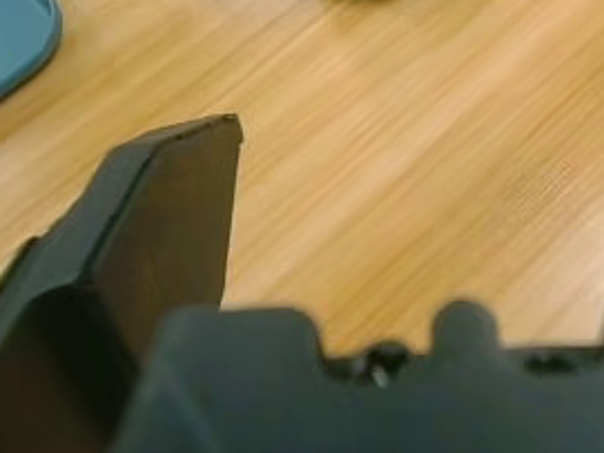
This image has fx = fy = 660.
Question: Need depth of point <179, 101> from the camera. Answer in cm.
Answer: Maybe 34.1 cm.

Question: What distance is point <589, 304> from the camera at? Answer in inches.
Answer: I'd estimate 10.5 in.

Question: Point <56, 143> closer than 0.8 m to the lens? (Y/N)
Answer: Y.

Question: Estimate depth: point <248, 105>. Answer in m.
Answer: Depth: 0.333 m.

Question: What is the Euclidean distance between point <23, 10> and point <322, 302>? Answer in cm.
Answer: 22.7 cm

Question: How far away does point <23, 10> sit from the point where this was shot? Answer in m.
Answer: I'd say 0.377 m.

